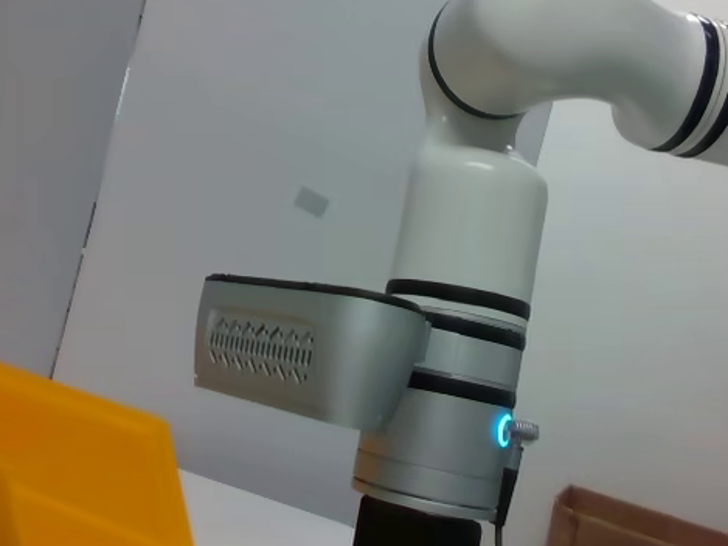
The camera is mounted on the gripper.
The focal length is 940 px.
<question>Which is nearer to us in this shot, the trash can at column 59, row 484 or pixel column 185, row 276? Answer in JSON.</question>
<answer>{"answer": "trash can at column 59, row 484"}</answer>
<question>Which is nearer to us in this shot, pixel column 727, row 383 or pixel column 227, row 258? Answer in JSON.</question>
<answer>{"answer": "pixel column 227, row 258"}</answer>
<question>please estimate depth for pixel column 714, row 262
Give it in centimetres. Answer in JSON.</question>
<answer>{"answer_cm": 269}</answer>
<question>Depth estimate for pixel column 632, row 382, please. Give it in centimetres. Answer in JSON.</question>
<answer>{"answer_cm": 270}</answer>
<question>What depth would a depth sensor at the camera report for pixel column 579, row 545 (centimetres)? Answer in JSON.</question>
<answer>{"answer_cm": 244}</answer>
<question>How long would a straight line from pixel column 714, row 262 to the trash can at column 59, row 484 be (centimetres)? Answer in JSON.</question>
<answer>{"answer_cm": 245}</answer>
